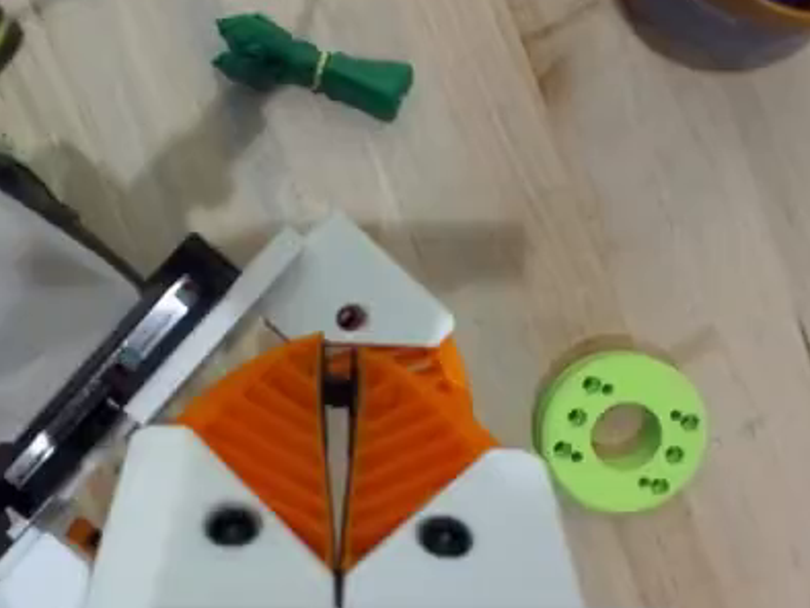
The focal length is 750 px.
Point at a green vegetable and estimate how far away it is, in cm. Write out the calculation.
Pixel: (309, 62)
Endpoints: (221, 38), (401, 98)
Size in the image = √((401 − 221)² + (98 − 38)²) = 190 px
Real size ≈ 9.2 cm
Depth = focal length × real size ÷ size in the image = 750 × 9.2 ÷ 190 = 36.3 cm
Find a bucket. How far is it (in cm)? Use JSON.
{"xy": [739, 11], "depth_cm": 33.1}
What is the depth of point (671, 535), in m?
0.426
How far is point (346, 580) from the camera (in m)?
0.109
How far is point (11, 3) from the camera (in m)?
0.385
